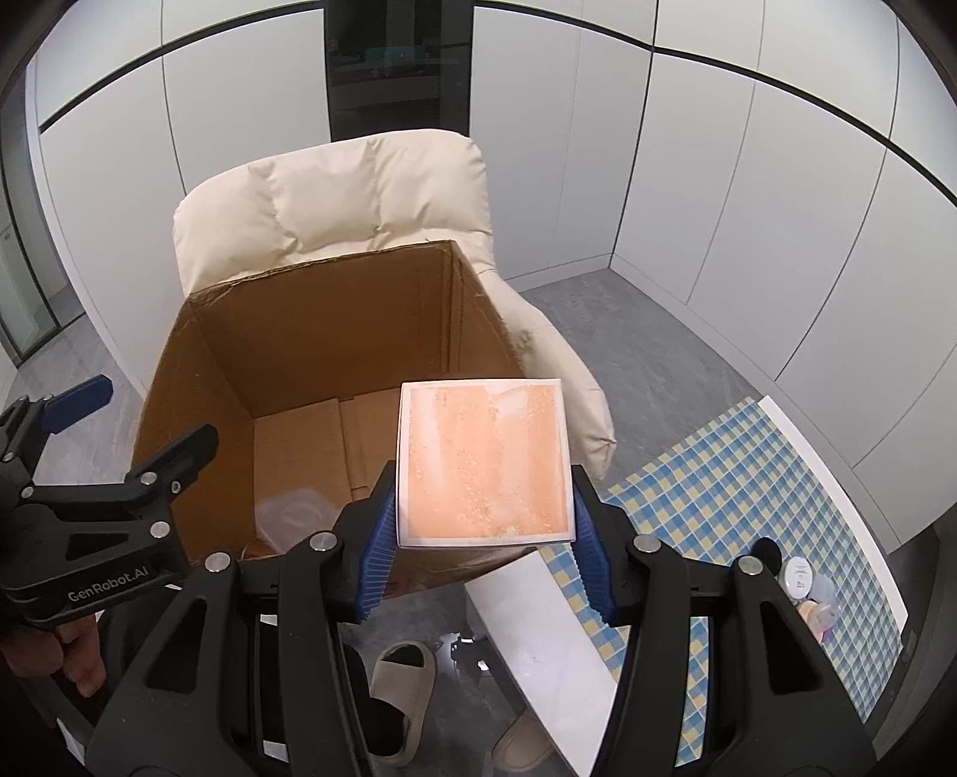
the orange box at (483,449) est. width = 4.9 centimeters
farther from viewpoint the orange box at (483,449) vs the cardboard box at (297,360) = the cardboard box
